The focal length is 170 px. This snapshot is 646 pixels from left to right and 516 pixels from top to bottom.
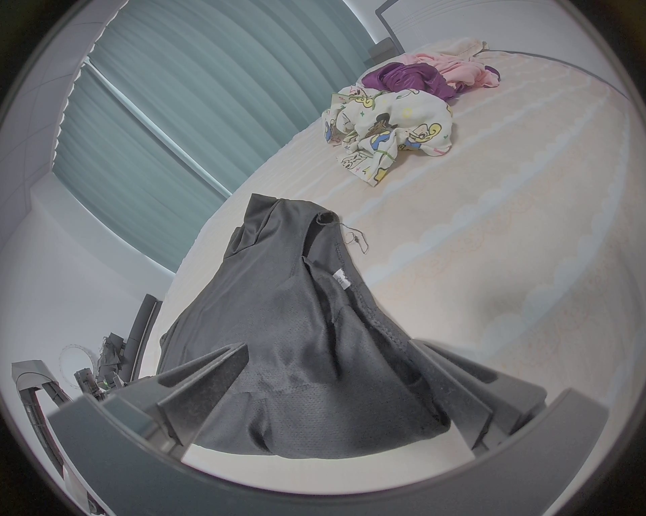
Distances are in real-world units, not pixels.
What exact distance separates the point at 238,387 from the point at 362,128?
13.32 inches

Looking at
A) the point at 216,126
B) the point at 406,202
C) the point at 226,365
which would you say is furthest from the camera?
the point at 216,126

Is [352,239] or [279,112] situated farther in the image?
[279,112]

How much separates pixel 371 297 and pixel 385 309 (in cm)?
1.3

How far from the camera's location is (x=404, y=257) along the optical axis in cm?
12.1

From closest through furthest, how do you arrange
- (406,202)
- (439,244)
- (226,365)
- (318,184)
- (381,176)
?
(226,365) → (439,244) → (406,202) → (381,176) → (318,184)

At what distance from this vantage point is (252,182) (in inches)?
31.99

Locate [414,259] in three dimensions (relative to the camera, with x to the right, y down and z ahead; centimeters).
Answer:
(6.5, 0.1, 11.5)

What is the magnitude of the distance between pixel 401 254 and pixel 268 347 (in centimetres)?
13.7

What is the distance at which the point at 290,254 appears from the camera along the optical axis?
0.200 meters

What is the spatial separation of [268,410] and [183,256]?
2.516 m

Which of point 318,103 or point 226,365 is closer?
point 226,365

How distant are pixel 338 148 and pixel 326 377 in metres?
0.395

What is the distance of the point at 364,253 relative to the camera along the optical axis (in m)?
0.146

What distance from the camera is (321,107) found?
3.632ft

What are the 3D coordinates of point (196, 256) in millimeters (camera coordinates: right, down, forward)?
(-590, -9, 709)

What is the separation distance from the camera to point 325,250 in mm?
172

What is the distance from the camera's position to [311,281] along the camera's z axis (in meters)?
0.159

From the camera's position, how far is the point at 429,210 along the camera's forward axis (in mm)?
128

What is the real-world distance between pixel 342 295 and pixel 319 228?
8.8 centimetres

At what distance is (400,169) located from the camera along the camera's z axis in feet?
0.580

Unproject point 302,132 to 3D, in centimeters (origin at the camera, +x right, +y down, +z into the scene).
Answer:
(-11.8, -72.3, 87.4)

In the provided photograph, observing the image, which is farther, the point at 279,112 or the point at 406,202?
the point at 279,112
